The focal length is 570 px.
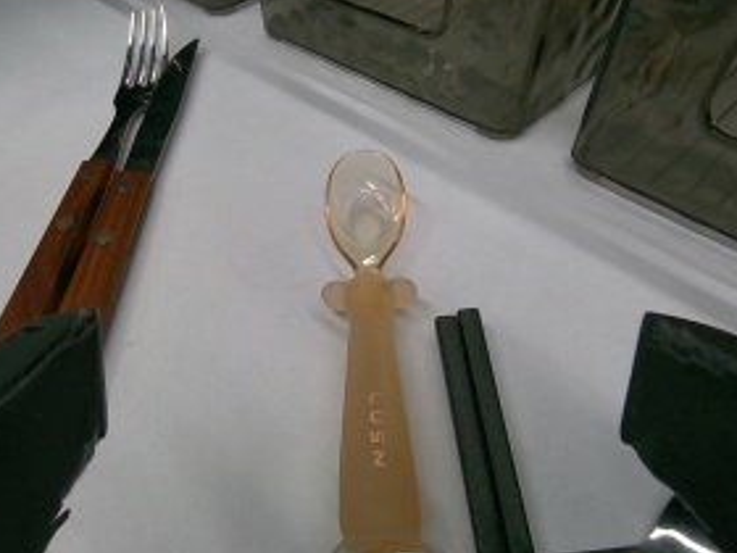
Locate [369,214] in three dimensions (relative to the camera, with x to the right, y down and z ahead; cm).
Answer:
(0.0, -2.1, 20.0)

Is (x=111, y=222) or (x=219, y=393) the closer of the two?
(x=219, y=393)

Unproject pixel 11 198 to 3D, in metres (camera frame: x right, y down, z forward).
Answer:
(-0.141, -0.031, 0.212)

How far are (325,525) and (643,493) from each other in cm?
7.4

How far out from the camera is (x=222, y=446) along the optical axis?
0.14m

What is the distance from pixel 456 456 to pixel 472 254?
0.07 m

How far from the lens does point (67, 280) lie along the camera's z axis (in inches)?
6.80

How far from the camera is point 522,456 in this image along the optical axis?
0.473 feet

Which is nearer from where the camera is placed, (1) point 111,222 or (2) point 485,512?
(2) point 485,512

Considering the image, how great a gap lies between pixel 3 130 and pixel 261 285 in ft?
0.53

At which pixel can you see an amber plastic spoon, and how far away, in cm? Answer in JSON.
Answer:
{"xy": [372, 367], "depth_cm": 14.6}

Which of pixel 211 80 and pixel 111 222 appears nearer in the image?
pixel 111 222

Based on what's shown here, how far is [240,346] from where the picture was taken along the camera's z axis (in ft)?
0.54

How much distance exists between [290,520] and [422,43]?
178mm

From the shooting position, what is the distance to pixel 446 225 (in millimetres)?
198

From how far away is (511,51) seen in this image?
0.669 feet

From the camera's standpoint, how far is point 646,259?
18.7cm

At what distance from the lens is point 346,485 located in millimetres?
125
